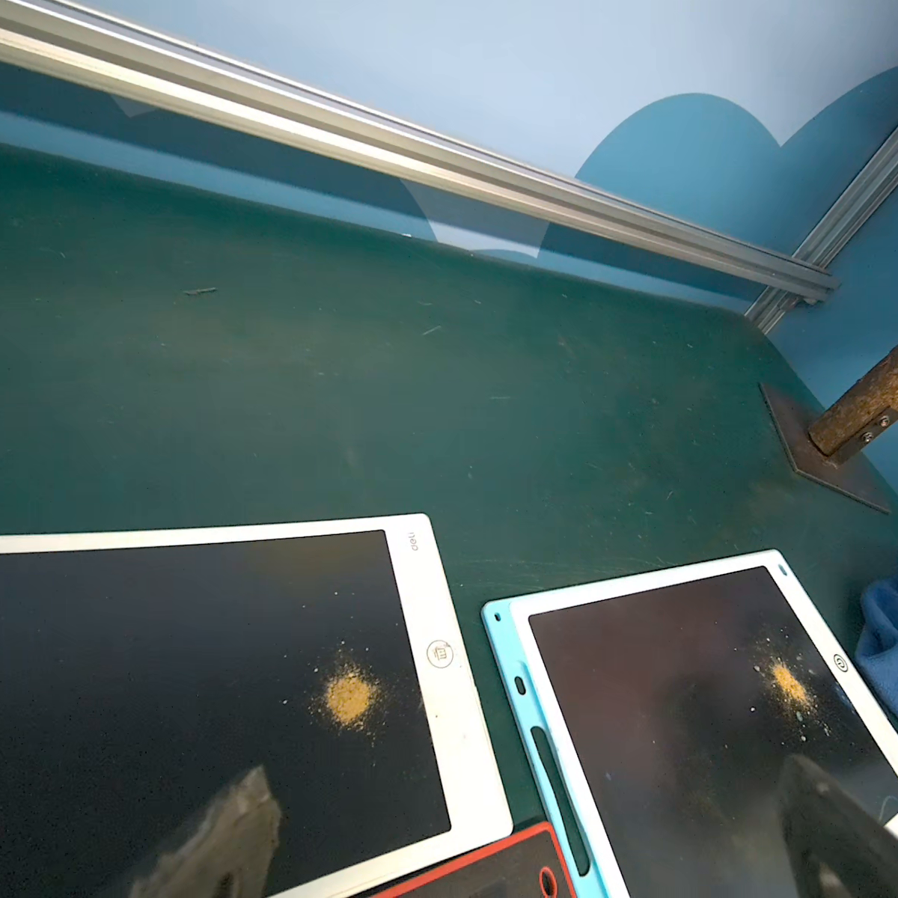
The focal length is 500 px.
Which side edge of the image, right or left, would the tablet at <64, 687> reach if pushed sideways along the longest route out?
right

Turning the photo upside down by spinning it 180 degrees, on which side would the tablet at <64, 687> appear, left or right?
right

